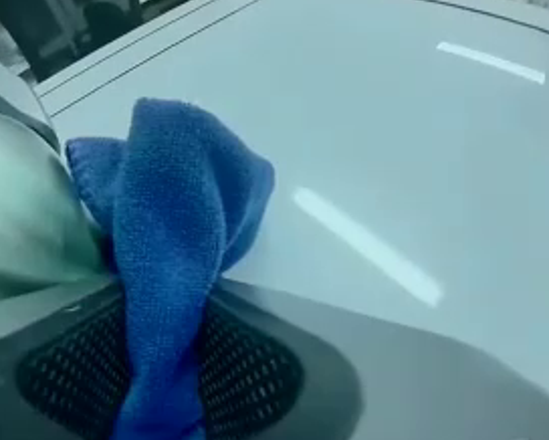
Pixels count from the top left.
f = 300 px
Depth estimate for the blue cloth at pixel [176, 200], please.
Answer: Approx. 0.083 m
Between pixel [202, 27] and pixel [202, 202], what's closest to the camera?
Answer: Pixel [202, 202]
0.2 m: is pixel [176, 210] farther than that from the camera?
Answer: Nope
